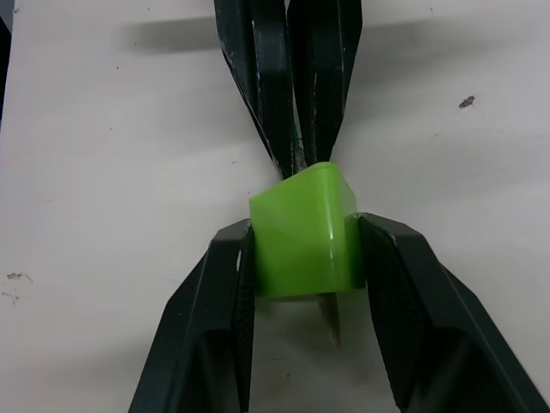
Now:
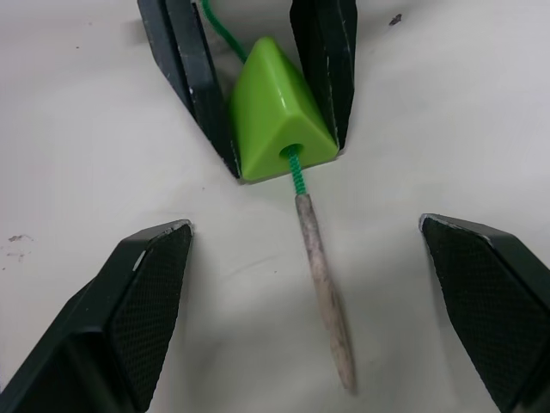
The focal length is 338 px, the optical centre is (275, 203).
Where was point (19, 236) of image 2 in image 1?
[18, 274]
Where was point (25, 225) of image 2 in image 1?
[28, 260]
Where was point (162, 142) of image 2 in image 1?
[191, 194]
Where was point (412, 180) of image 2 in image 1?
hidden
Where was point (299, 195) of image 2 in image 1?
moved
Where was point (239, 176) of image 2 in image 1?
moved
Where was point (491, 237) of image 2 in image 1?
on the gripper
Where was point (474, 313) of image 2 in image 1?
on the gripper
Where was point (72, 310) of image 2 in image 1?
on the gripper
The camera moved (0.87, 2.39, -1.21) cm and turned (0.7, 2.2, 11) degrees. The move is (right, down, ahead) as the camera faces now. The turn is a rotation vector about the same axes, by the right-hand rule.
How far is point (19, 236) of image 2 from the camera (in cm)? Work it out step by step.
Match in image 1: (18, 274)
Lens distortion: small
Corrected for the turn = (18, 274) rotated by (-0.7, -2.2, -11) degrees = (16, 331)
Parallax in y = 331 - 236 = 95 px
Pixels from centre = 331 - 203 = 128 px
Depth = (focal length * move down - pixels from centre * move ahead) / parallax = (338 * 2.39 - 128 * (-1.21)) / 95 = (807.82 - (-154.88)) / 95 = 962.7 / 95 = 10.1 cm
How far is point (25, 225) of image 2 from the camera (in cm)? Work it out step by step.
Match in image 1: (28, 260)
Lens distortion: small
Corrected for the turn = (28, 260) rotated by (-0.7, -2.2, -11) degrees = (23, 315)
Parallax in y = 315 - 225 = 90 px
Pixels from centre = 315 - 203 = 112 px
Depth = (focal length * move down - pixels from centre * move ahead) / parallax = (338 * 2.39 - 112 * (-1.21)) / 90 = (807.82 - (-135.52)) / 90 = 943.34 / 90 = 10.5 cm
